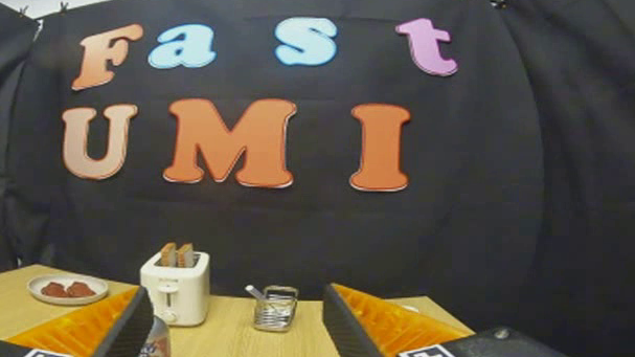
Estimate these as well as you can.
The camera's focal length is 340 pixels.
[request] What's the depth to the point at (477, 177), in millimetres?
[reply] Estimated at 939 mm.
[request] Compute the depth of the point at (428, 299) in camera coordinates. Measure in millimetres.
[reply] That's 895 mm.
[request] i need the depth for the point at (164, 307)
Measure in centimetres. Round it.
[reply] Looks like 56 cm.
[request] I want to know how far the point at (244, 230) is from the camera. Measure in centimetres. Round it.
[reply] 90 cm, roughly.
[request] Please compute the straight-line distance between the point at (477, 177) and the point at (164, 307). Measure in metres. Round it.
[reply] Around 0.89 m, point to point.
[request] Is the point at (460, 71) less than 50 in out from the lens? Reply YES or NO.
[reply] YES
